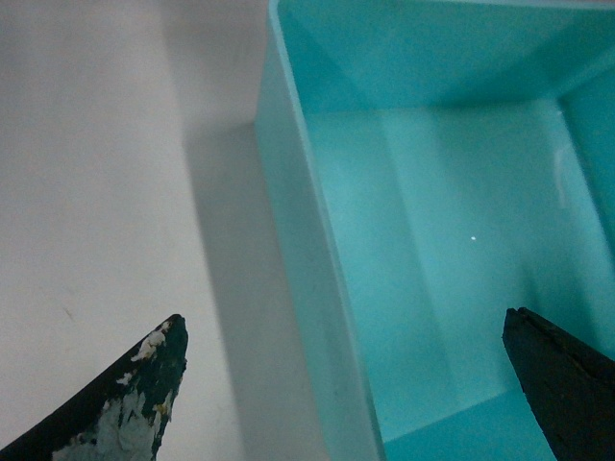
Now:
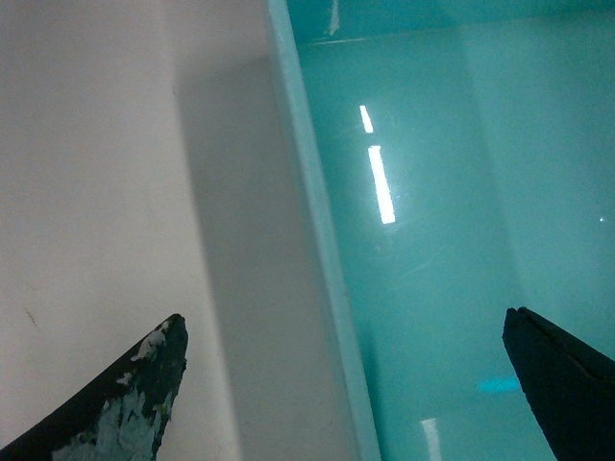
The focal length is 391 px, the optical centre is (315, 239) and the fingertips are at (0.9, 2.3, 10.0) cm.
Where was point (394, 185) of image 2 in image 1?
[341, 215]
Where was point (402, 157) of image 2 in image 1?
[345, 196]
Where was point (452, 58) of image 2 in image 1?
[375, 130]
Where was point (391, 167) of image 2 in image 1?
[340, 203]
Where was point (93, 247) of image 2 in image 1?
[120, 259]
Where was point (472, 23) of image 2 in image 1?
[387, 108]
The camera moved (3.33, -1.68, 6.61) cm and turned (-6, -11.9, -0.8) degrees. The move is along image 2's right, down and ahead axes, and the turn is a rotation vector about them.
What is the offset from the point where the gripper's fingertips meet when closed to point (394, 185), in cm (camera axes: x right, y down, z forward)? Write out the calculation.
Same point in image 1: (341, 215)
Lens distortion: small
Corrected for the turn = (341, 215) rotated by (6, 11.9, 0.8) degrees = (427, 173)
Disparity in x = 427 − 394 = 33 px
Pixels from centre = 427 − 315 = 112 px
Depth = (focal length × move right − pixels from centre × move ahead) / disparity = (391 × 3.33 − 112 × 6.61) / 33 = (1302.03 − 740.32) / 33 = 561.71 / 33 = 17.0 cm
Right of the camera = (x − centre x) × depth / focal length = (394 − 315) × 17.0 / 391 = 3.4 cm
Down from the camera = (y − centre y) × depth / focal length = (185 − 239) × 17.0 / 391 = -2.3 cm
Offset = (right, down, depth) − fingertips = (3.4, -2.3, 17.0) − (0.9, 2.3, 10.0) = (2.5, -4.6, 7.0) cm
Between the fingers? no
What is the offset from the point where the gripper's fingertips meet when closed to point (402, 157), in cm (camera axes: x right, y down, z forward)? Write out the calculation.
Same point in image 1: (345, 196)
Lens distortion: small
Corrected for the turn = (345, 196) rotated by (6, 11.9, 0.8) degrees = (432, 152)
Disparity in x = 432 − 402 = 30 px
Pixels from centre = 432 − 315 = 117 px
Depth = (focal length × move right − pixels from centre × move ahead) / disparity = (391 × 3.33 − 117 × 6.61) / 30 = (1302.03 − 773.37) / 30 = 528.66 / 30 = 17.6 cm
Right of the camera = (x − centre x) × depth / focal length = (402 − 315) × 17.6 / 391 = 3.9 cm
Down from the camera = (y − centre y) × depth / focal length = (157 − 239) × 17.6 / 391 = -3.7 cm
Offset = (right, down, depth) − fingertips = (3.9, -3.7, 17.6) − (0.9, 2.3, 10.0) = (3.0, -6.0, 7.6) cm
Between the fingers? no
